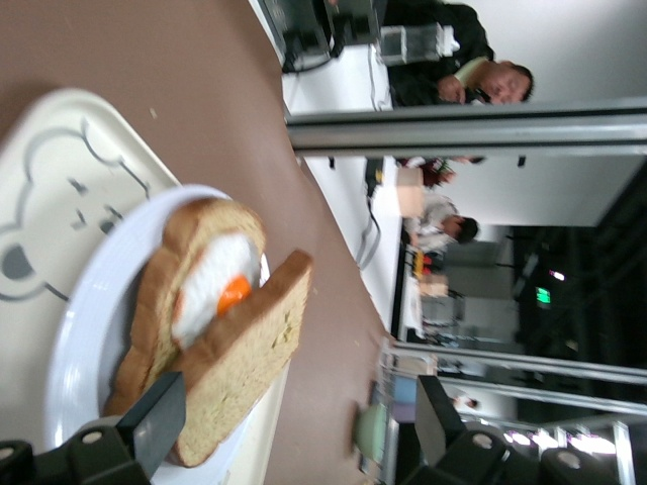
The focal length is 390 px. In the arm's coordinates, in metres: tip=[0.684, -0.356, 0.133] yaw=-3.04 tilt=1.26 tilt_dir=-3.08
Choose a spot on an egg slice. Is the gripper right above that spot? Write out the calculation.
Egg slice: pixel (223, 275)
Going straight down, the gripper lands at: (61, 358)
Error right in the picture ≈ 0.072 m
Error up in the picture ≈ 0.034 m
Picture right, in the arm's axes = (cos(yaw), sin(yaw)) = (cos(-3.04), sin(-3.04)) = (-0.995, -0.101)
Picture up, in the arm's axes = (-sin(yaw), cos(yaw)) = (0.101, -0.995)
Move = error right · picture right + error up · picture up = 0.072 · (-0.995, -0.101) + 0.034 · (0.101, -0.995) = (-0.068, -0.041) m
New position = tip + move = (0.684, -0.356) + (-0.068, -0.041) = (0.616, -0.397) m
Length of the move = √((-0.068)² + (-0.041)²) = 0.079 m
Lined up (within 0.02 m)? 0.079 ≥ 0.02, so no
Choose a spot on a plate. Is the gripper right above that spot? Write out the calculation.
Plate: pixel (93, 338)
Going straight down, the gripper lands at: (61, 358)
Error right in the picture ≈ -0.008 m (as if seen from straight overhead; perspective puts the point's pixel right of the landing spot)
Error up in the picture ≈ 0.017 m
Picture right, in the arm's axes = (cos(yaw), sin(yaw)) = (cos(-3.04), sin(-3.04)) = (-0.995, -0.101)
Picture up, in the arm's axes = (-sin(yaw), cos(yaw)) = (0.101, -0.995)
Move = error right · picture right + error up · picture up = -0.008 · (-0.995, -0.101) + 0.017 · (0.101, -0.995) = (0.010, -0.016) m
New position = tip + move = (0.684, -0.356) + (0.010, -0.016) = (0.694, -0.372) m
Length of the move = √(0.010² + (-0.016)²) = 0.019 m
Lined up (within 0.02 m)? 0.019 < 0.02, so yes
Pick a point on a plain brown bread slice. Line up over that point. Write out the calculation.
Plain brown bread slice: pixel (233, 364)
Going straight down, the gripper lands at: (61, 358)
Error right in the picture ≈ 0.065 m
Error up in the picture ≈ -0.023 m
Picture right, in the arm's axes = (cos(yaw), sin(yaw)) = (cos(-3.04), sin(-3.04)) = (-0.995, -0.101)
Picture up, in the arm's axes = (-sin(yaw), cos(yaw)) = (0.101, -0.995)
Move = error right · picture right + error up · picture up = 0.065 · (-0.995, -0.101) + (-0.023) · (0.101, -0.995) = (-0.067, 0.016) m
New position = tip + move = (0.684, -0.356) + (-0.067, 0.016) = (0.617, -0.340) m
Length of the move = √((-0.067)² + 0.016²) = 0.069 m
Lined up to begin with (within 0.02 m)? 0.069 ≥ 0.02, so no
